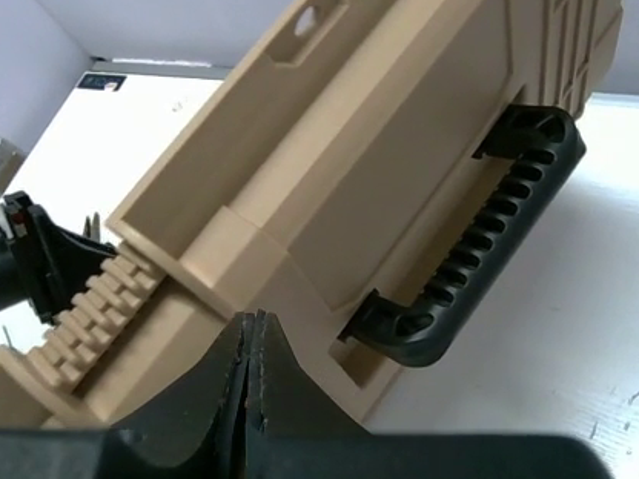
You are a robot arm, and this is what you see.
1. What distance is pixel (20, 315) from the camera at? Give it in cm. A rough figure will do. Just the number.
80
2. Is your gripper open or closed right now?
My gripper looks closed, with its dark fingertips together.
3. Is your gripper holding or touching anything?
I can't see anything held between my fingers, though a large tan case is right in front of them.
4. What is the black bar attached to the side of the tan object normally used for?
Gripping and carrying it
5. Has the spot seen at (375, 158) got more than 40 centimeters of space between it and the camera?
no
